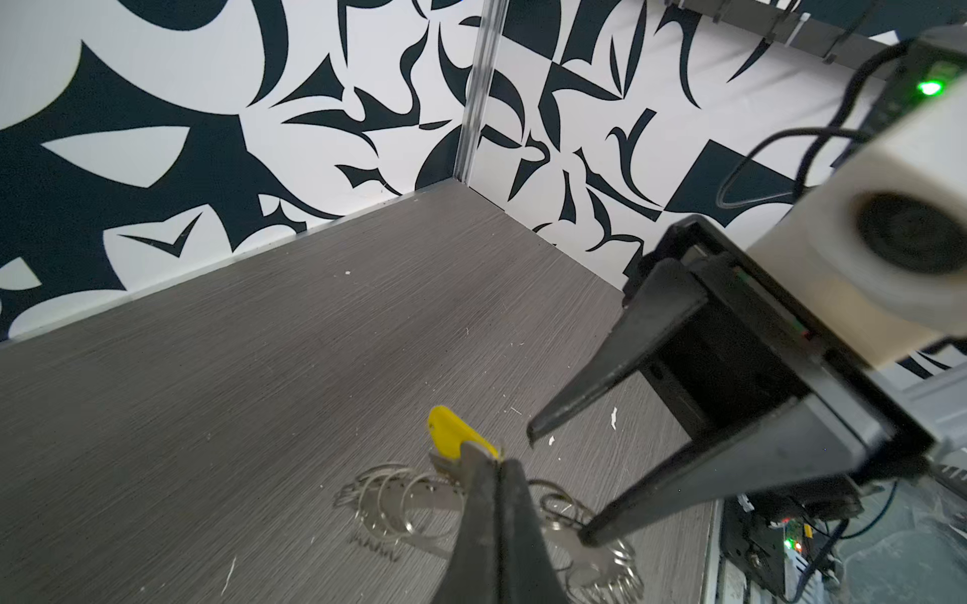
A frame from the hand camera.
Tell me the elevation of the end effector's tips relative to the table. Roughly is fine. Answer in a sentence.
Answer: The fingertips are 12 inches off the table.
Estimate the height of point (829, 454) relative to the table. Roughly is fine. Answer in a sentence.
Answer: Measured up from the table, point (829, 454) is at 13 inches.
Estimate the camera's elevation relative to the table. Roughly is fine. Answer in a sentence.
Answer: The lens's height over the table is 16 inches.
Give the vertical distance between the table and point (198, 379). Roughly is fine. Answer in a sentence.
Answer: Measured up from the table, point (198, 379) is at 0 inches.
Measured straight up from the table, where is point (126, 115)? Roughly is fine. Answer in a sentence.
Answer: Measured up from the table, point (126, 115) is at 7 inches.
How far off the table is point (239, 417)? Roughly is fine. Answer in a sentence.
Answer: Point (239, 417) is 0 inches above the table.
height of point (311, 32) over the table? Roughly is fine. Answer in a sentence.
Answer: Point (311, 32) is 11 inches above the table.
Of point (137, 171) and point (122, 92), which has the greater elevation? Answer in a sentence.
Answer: Of point (137, 171) and point (122, 92), point (122, 92) is higher.
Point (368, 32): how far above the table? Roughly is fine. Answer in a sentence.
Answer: Relative to the table, the height of point (368, 32) is 11 inches.
